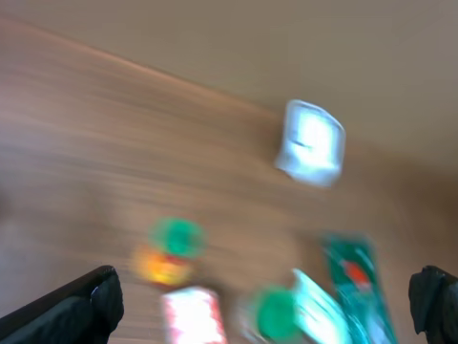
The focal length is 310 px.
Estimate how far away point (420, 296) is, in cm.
9.5
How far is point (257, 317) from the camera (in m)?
0.467
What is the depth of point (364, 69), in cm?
58.0
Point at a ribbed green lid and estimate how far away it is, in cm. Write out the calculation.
Location: (177, 233)
Edges: (152, 230), (201, 243)
Size in pixels = sqrt((201 - 152)**2 + (243 - 230)**2) = 51 px
Real size ~ 7.7 cm
Distance from the camera = focal length * real size / size in pixels = 310 * 7.7 / 51 = 46.8 cm
